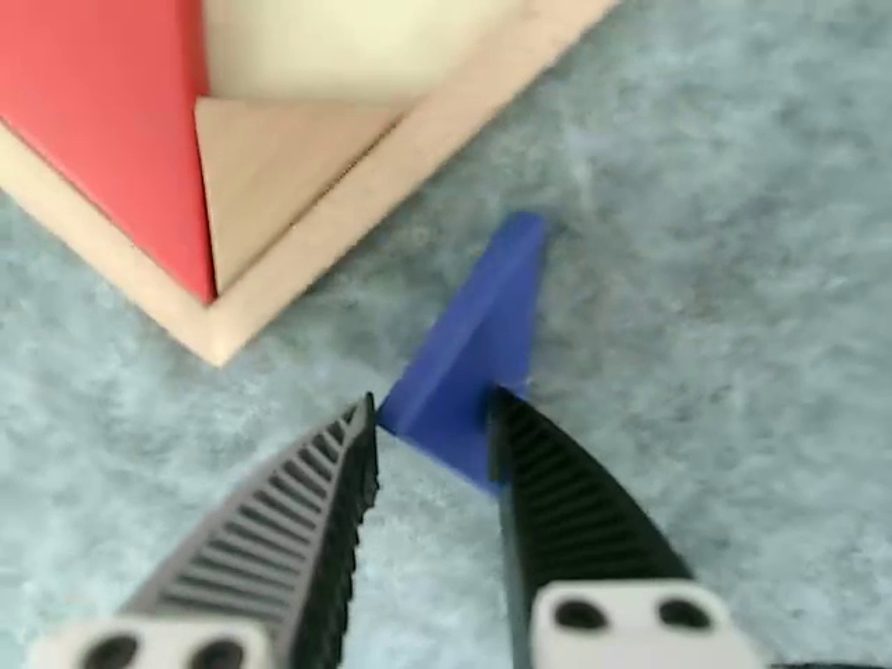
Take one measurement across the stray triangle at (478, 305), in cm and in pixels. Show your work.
Real size ≈ 4.7 cm
Opposite edges: (436, 457), (502, 224)
Size in the image = √((502 − 436)² + (457 − 224)²) = 242 px
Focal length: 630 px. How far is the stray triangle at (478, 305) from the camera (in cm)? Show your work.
Distance = focal length × real size / size in the image = 630 × 4.7 / 242 = 12.2 cm
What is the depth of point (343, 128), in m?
0.106
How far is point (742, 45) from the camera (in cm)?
10.9
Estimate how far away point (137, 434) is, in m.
0.141
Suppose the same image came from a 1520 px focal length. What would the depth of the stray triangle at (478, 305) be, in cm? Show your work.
Distance = focal length × real size / size in the image = 1520 × 4.7 / 242 = 29.5 cm
